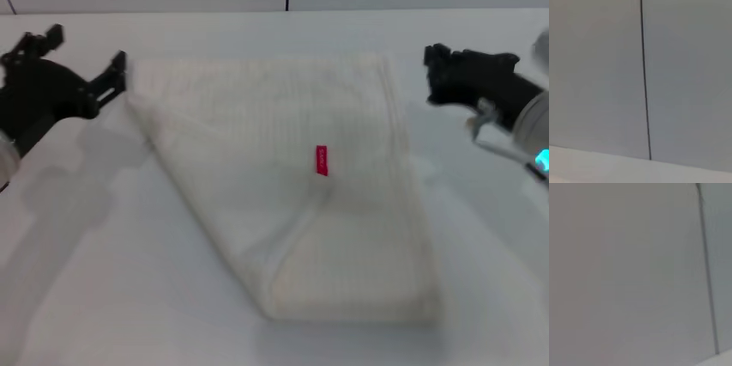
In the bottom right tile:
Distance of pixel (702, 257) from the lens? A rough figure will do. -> It's about 0.43 m away.
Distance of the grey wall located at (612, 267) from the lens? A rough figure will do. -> It's about 0.37 m away.
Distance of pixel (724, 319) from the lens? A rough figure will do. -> It's about 0.46 m away.
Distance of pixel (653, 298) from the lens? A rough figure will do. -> It's about 0.40 m away.
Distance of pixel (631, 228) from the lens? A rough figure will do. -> It's about 0.37 m away.
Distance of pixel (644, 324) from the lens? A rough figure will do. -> It's about 0.40 m away.
